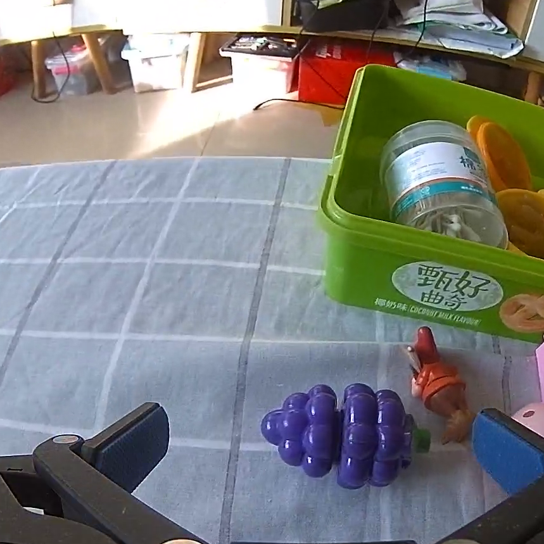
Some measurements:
distance camera to the green bin = 24.0 centimetres
the purple grape toy physical width = 5.0 centimetres
distance camera to the purple grape toy = 17.8 centimetres
